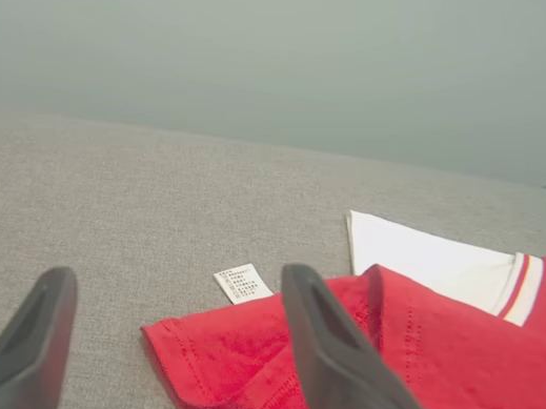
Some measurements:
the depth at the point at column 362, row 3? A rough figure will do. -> Around 29 in.
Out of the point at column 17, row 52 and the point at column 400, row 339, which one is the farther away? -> Looks like the point at column 17, row 52.
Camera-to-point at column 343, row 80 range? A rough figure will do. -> About 31 in.
